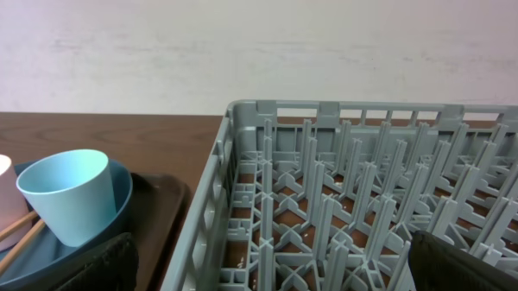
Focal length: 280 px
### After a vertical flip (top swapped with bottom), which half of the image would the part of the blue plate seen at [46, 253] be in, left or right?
Left.

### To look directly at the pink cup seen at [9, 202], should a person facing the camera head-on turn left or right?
Right.

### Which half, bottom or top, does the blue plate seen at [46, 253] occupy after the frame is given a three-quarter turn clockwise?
Bottom.

